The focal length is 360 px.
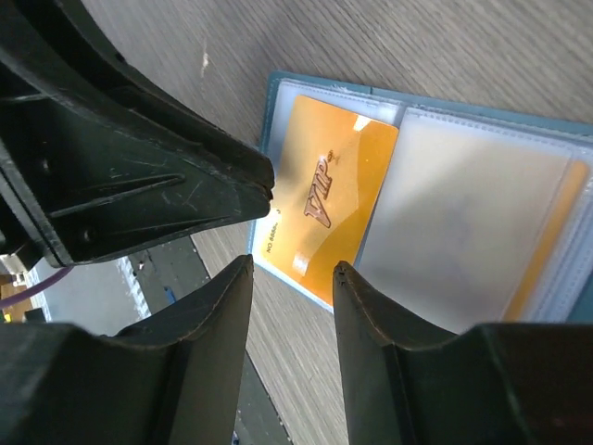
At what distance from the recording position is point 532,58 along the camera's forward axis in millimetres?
113

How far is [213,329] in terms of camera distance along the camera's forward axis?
3.18 inches

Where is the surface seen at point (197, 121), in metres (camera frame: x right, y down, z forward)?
(-0.043, -0.043, 0.154)

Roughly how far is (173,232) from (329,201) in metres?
0.067

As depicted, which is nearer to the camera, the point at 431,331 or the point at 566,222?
the point at 431,331

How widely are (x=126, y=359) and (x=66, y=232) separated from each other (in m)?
0.110

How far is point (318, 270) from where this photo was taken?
171 millimetres

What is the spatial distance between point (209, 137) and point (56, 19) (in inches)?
2.64

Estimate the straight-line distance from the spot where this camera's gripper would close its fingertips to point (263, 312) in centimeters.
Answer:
8.2

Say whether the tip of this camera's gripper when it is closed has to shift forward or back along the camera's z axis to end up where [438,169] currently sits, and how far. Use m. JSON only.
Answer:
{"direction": "back", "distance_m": 0.024}

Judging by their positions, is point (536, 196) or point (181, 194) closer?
point (536, 196)

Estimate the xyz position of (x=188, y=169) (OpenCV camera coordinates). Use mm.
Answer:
(-41, -20, 136)

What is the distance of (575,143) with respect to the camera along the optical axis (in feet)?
0.347

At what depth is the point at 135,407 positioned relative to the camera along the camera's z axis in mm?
51

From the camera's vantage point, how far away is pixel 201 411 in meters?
0.072

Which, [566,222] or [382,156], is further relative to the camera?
[382,156]

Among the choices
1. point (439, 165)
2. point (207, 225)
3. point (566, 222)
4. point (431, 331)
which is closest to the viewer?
point (431, 331)

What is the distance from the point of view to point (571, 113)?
10.8 centimetres

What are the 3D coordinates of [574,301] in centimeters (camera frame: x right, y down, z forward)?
(8.2, 2.4, 10.7)

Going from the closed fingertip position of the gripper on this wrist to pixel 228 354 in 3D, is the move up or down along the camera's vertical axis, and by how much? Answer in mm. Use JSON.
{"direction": "down", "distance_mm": 18}

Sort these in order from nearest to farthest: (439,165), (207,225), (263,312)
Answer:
(439,165) → (207,225) → (263,312)

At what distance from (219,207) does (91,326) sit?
1.327 feet

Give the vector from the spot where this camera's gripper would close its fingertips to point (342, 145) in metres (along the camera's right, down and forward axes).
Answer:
(0.021, -0.050, 0.002)

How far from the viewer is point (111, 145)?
0.128 m

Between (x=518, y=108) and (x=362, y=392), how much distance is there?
0.333 feet

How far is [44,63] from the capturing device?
110mm
